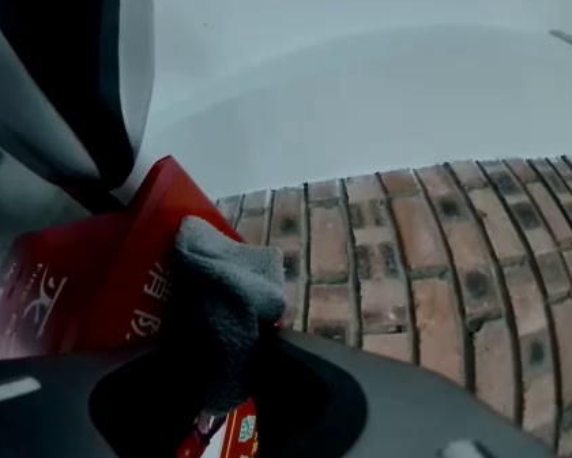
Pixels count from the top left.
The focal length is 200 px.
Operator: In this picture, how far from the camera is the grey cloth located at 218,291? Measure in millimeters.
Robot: 90 mm.
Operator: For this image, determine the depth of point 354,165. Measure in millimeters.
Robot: 330 mm.
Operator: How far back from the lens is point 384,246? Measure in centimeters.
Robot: 26.1 cm.
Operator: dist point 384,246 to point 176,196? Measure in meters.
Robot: 0.248 m.
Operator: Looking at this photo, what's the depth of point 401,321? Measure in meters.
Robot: 0.207 m.
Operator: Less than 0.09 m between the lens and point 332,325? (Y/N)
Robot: N.
